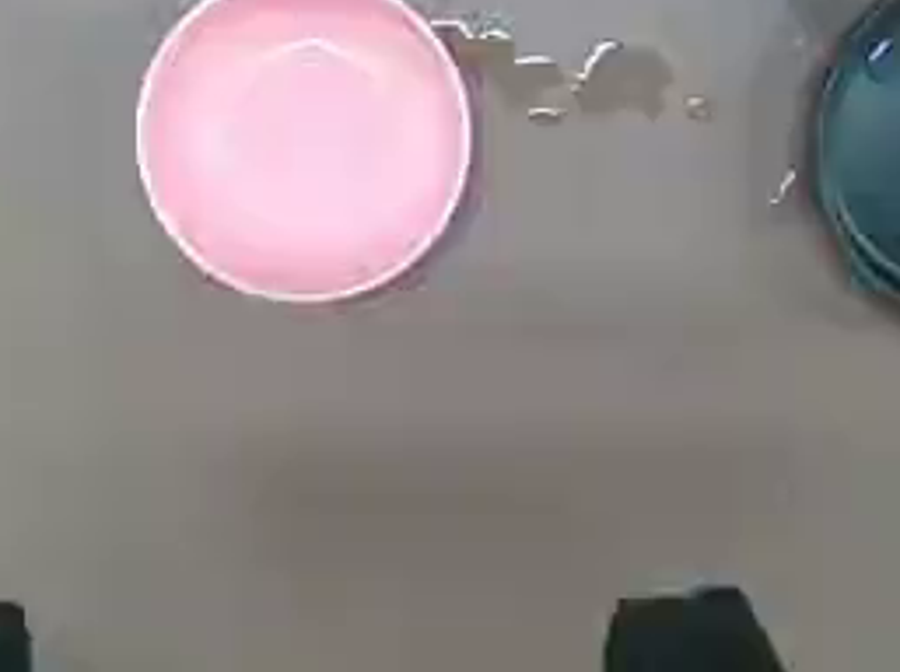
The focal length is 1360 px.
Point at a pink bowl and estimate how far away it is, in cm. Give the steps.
Position in the image: (306, 110)
Edge pixels: (138, 136), (471, 136)
Size in the image = 471 - 138 = 333 px
Actual size ≈ 13.6 cm
Distance from the camera = focal length × actual size / size in the image = 1360 × 13.6 / 333 = 55.5 cm
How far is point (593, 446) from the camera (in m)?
0.614
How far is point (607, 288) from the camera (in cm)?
60.6
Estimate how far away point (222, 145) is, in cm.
58.6
